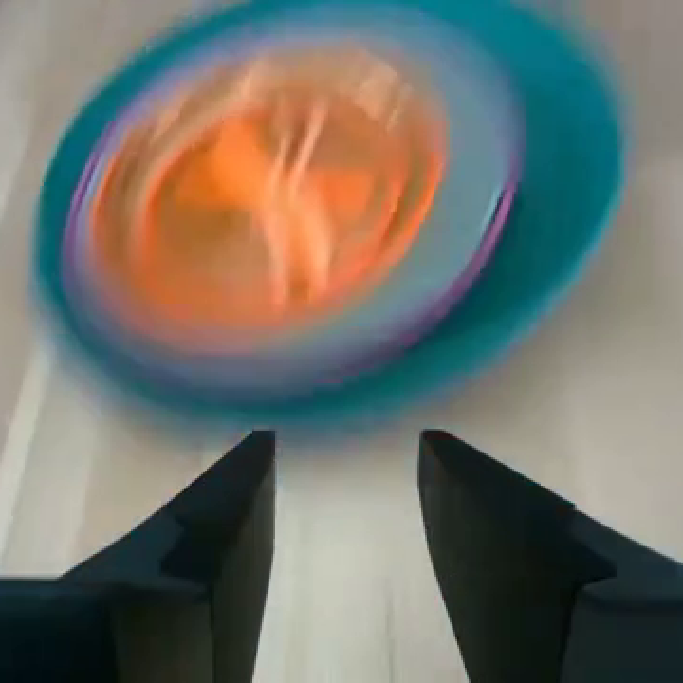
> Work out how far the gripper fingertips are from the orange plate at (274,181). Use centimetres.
roughly 19 cm
